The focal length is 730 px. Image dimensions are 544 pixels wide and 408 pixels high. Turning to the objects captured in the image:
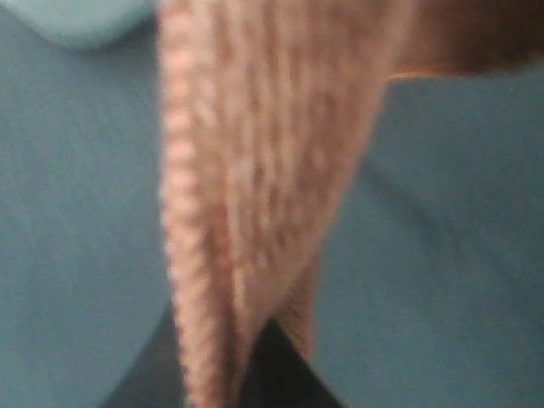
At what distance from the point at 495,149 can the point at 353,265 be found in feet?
0.32

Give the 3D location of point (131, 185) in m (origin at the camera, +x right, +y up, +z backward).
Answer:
(-0.082, 0.010, -0.422)

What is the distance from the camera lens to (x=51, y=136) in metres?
0.45

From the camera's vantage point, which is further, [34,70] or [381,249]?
[34,70]

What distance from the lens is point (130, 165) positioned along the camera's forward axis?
0.43 metres

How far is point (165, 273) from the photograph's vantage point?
400 millimetres

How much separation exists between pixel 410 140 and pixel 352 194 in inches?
1.72

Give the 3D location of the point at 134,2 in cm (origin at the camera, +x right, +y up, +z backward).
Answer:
(-8.6, 12.7, -44.6)

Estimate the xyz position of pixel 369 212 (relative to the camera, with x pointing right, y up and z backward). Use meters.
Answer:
(0.051, -0.004, -0.392)

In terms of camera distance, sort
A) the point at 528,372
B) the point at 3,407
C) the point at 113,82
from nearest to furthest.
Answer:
the point at 528,372
the point at 3,407
the point at 113,82

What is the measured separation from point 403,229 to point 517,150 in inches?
2.83

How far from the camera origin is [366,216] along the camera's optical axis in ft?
1.28

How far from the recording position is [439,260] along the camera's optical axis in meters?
0.38

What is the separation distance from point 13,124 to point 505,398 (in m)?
0.32

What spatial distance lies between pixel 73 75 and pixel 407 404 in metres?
0.28

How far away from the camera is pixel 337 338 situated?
37.1 cm

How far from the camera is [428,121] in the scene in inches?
15.94

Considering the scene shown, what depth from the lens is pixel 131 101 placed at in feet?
1.46

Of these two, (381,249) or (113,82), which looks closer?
(381,249)

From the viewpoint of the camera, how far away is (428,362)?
14.19 inches

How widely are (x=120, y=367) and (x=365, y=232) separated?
0.15 m

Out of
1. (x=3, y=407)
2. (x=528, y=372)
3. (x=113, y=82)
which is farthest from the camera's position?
(x=113, y=82)

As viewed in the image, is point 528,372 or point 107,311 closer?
point 528,372
